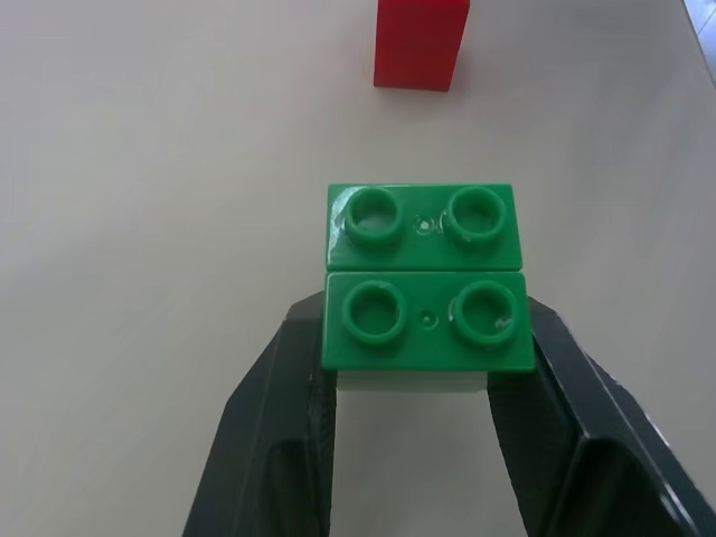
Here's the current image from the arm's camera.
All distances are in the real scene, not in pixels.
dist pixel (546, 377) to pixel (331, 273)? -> about 3.8 centimetres
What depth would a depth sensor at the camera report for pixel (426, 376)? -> about 7.5 centimetres
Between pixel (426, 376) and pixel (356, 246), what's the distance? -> about 2.5 centimetres
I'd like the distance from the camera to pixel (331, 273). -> about 7.5 centimetres
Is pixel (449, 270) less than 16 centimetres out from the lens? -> yes
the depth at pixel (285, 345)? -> about 7.4 centimetres
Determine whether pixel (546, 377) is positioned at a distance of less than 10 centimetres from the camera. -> yes
